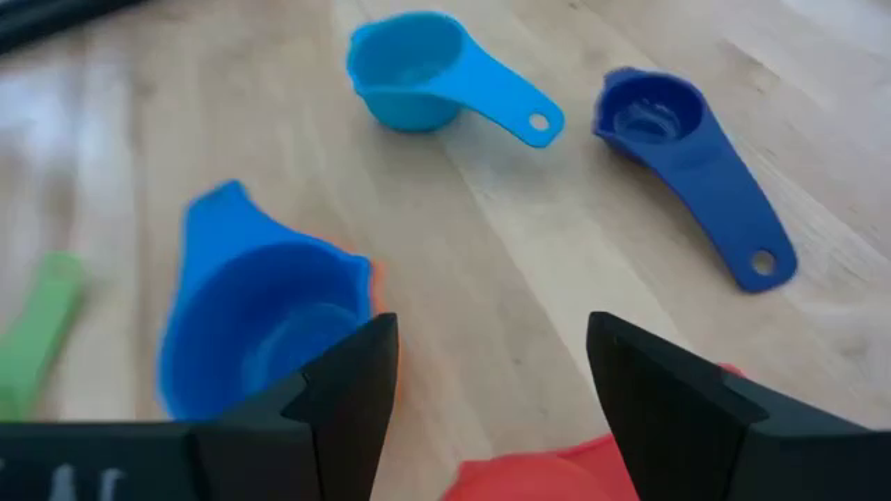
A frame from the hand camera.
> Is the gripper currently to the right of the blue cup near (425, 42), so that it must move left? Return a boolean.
True
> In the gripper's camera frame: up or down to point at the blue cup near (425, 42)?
Up.
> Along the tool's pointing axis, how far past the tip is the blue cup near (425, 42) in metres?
Roughly 0.199 m.
